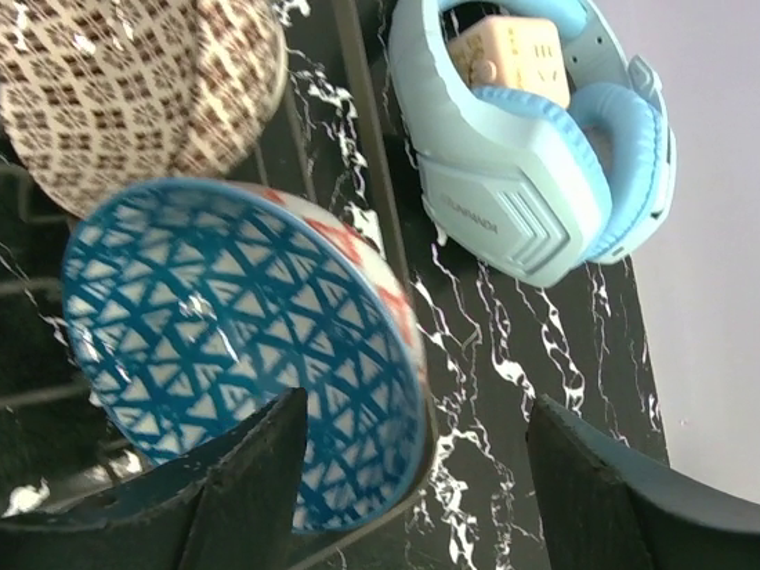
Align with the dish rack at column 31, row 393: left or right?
Left, I think.
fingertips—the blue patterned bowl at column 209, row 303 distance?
It's 3.3 in.
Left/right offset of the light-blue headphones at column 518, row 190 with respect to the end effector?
It comes to 2.0 in right.
